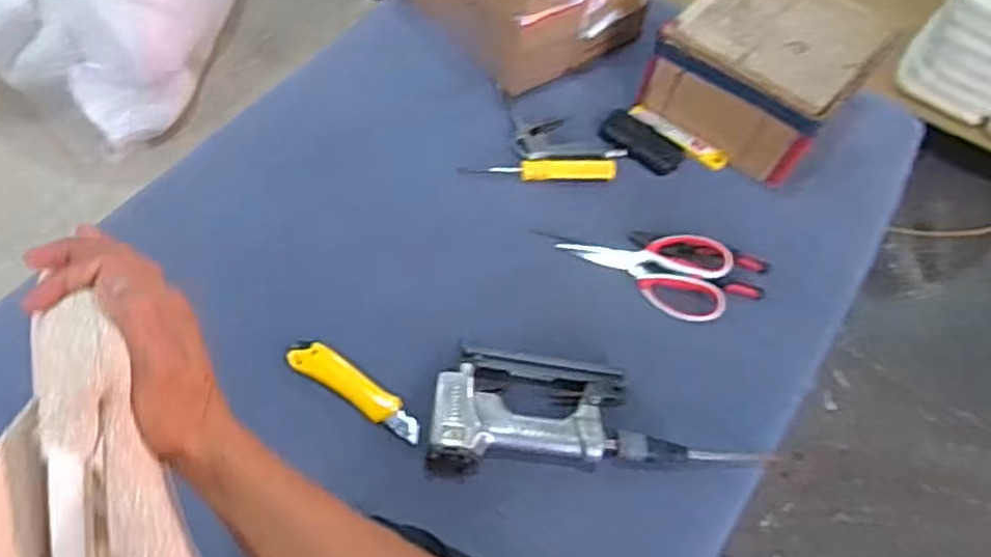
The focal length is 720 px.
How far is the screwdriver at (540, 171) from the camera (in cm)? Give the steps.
Edges: (462, 172), (617, 169)
Actual size across the line of sight ≈ 19.6 cm
Size in the image = √((617 − 462)² + (172 − 169)²) = 155 px
Distance = focal length × actual size / size in the image = 720 × 19.6 / 155 = 91.0 cm
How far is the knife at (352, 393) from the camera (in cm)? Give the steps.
Edges: (291, 347), (420, 432)
Actual size across the line of sight ≈ 16.5 cm
Size in the image = √((420 − 291)² + (432 − 347)²) = 154 px
Distance = focal length × actual size / size in the image = 720 × 16.5 / 154 = 77.1 cm
